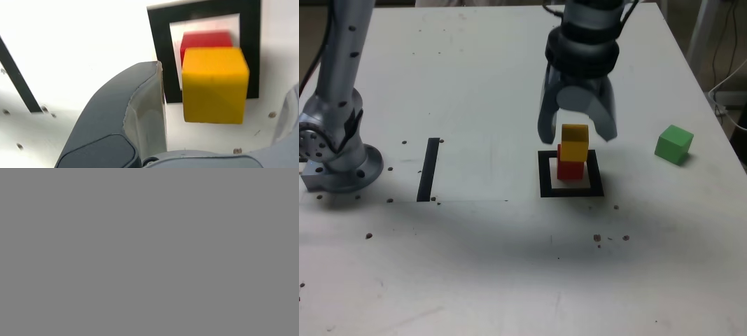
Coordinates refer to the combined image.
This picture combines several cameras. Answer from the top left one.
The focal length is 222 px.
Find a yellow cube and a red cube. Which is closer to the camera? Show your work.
Yellow cube: at (214, 85), depth ≈ 14.2 cm
Red cube: at (205, 39), depth ≈ 18.5 cm
Comparison: 14.2 < 18.5
Closer to the camera: yellow cube
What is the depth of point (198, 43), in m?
0.179
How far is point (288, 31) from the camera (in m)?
0.188
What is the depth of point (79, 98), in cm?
26.7
